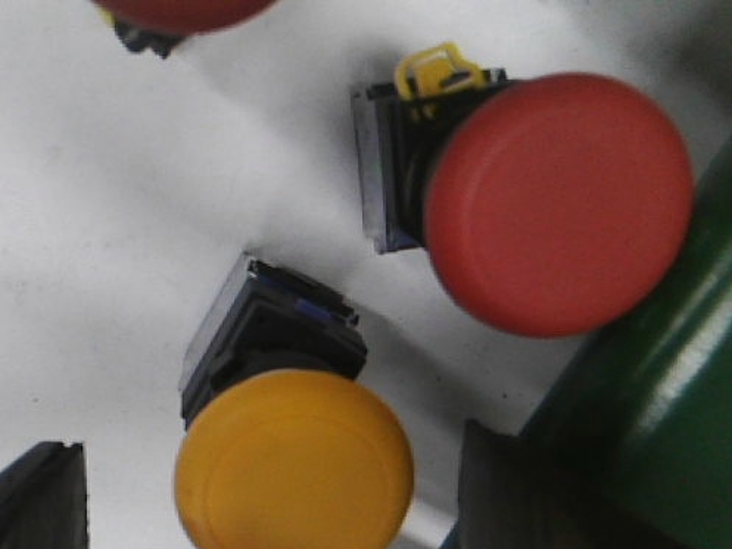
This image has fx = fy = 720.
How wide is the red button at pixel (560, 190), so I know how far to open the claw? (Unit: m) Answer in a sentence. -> The real width of the red button at pixel (560, 190) is roughly 0.038 metres.
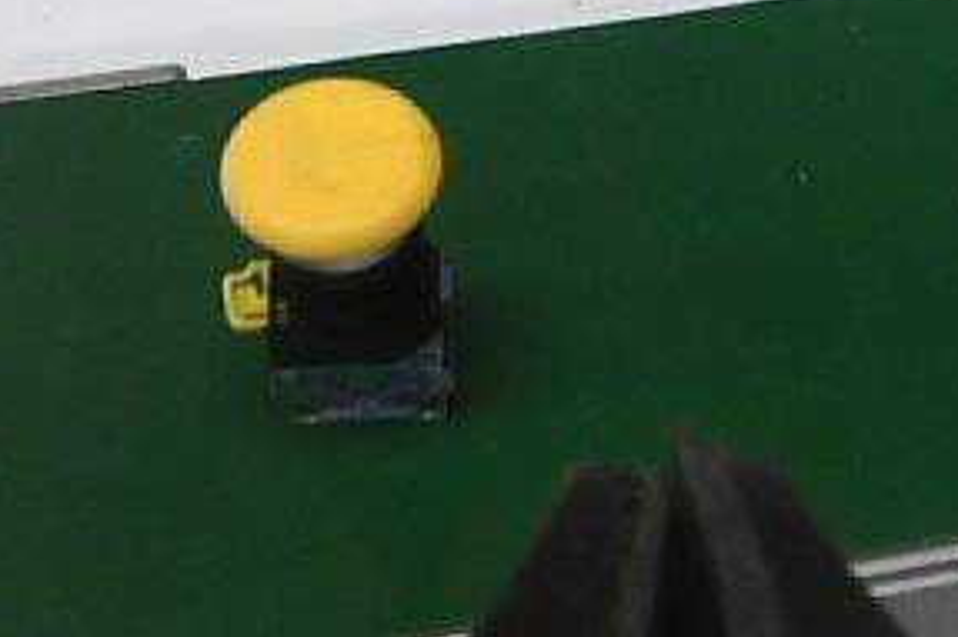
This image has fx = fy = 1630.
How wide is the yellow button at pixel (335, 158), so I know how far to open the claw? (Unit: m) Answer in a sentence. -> The real width of the yellow button at pixel (335, 158) is roughly 0.038 metres.
